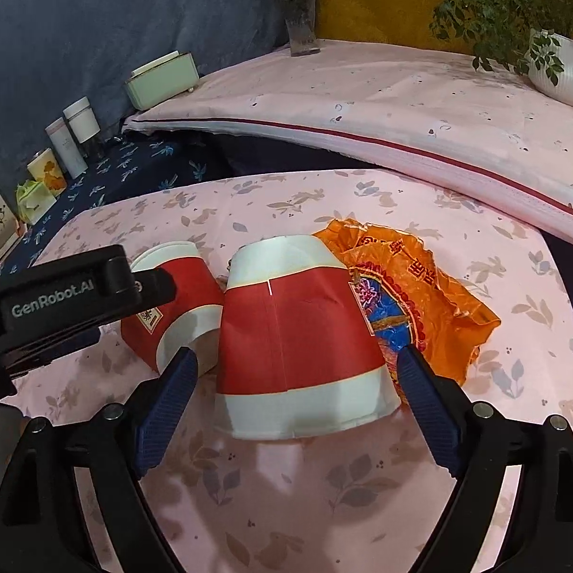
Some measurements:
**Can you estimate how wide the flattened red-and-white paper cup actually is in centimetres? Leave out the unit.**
6.9

